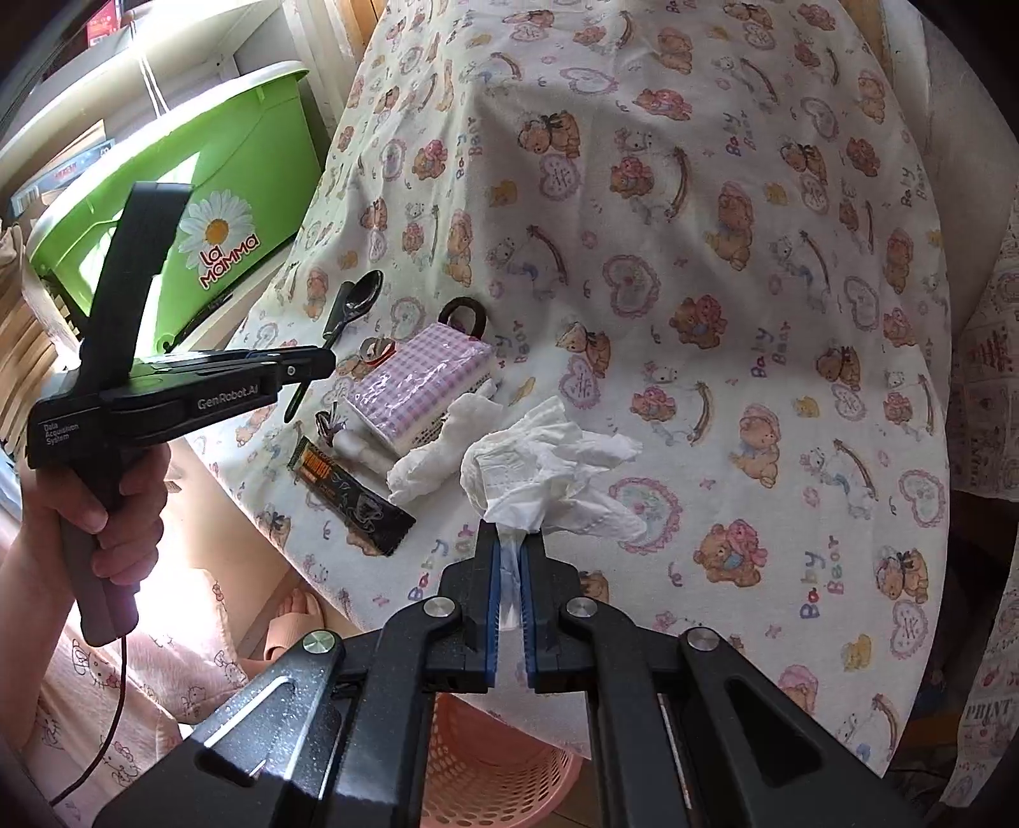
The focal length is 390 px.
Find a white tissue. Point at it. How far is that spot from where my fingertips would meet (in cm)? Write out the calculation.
Where the fingertips would meet: pixel (512, 536), depth: about 12.9 cm
White tissue: pixel (419, 472), depth: about 16.8 cm
Forward = object depth - fingertip depth = 16.8 - 12.9 = 3.9 cm
Right of the fingertips: about -4.0 cm
Down from the fingertips: about -1.7 cm
Total distance = sqrt(forward^2 + right^2 + down^2) = sqrt(3.9^2 + (-4.0)^2 + (-1.7)^2) = 5.8 cm
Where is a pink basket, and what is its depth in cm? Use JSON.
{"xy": [479, 757], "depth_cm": 39.9}
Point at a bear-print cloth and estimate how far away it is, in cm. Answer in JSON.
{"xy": [684, 228], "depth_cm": 17.1}
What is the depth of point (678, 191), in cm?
16.1
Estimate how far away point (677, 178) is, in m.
0.157
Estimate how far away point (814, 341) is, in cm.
17.1
